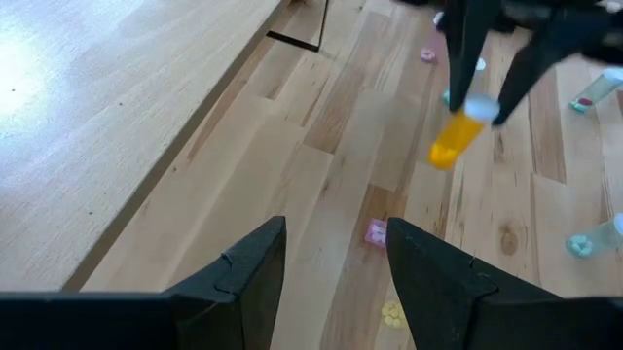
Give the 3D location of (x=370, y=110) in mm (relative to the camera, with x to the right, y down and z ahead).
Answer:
(70, -83, 389)

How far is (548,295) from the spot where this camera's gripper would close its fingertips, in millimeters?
60

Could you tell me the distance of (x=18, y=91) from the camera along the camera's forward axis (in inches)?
6.52

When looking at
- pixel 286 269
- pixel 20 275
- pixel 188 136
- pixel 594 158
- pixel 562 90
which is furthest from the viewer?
pixel 562 90

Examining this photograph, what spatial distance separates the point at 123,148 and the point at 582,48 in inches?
11.49

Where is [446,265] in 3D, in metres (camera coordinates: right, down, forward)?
(0.030, 0.020, 0.072)

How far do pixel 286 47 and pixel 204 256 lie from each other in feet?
0.97

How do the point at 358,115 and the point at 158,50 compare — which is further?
the point at 358,115

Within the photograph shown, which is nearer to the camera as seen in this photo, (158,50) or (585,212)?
(158,50)

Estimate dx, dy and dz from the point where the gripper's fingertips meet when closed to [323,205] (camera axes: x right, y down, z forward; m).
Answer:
(0.000, 0.009, 0.208)

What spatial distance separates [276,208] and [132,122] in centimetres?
16.7

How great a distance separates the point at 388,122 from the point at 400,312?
214mm

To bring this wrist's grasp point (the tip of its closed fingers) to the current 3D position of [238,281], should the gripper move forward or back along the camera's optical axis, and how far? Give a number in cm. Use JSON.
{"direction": "back", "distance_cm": 4.7}

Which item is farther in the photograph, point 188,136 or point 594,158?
point 594,158

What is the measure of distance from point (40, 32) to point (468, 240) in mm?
377

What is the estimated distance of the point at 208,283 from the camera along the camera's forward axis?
0.06 m

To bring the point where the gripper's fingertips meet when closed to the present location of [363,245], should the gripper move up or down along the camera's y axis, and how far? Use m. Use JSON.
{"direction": "down", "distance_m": 0.046}

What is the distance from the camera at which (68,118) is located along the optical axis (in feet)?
0.53

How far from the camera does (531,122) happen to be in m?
0.41

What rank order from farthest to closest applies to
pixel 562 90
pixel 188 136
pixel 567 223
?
pixel 562 90
pixel 567 223
pixel 188 136

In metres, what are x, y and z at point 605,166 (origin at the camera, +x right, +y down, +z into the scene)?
(0.362, -0.014, 0.386)

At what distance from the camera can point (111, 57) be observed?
18.6 centimetres

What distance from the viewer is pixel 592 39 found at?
208 mm

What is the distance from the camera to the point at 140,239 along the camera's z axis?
0.28 meters

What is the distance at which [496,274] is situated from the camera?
0.07 m

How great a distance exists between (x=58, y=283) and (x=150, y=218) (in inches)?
6.91

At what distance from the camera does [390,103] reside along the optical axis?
39.9cm
